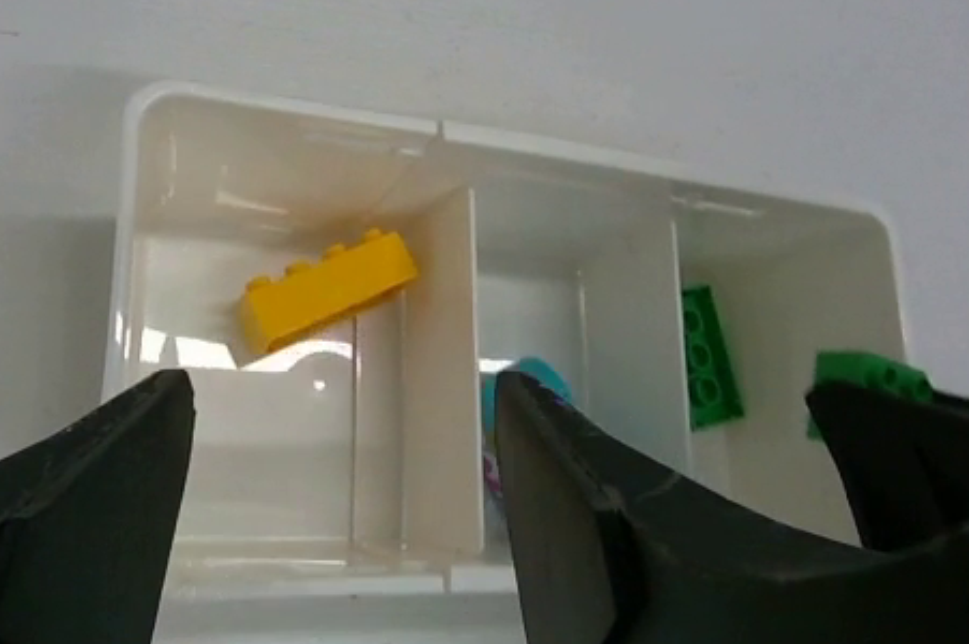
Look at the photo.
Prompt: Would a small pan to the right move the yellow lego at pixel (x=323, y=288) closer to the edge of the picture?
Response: Yes

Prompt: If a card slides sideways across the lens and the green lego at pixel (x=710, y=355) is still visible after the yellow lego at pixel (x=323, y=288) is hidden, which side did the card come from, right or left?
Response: Left

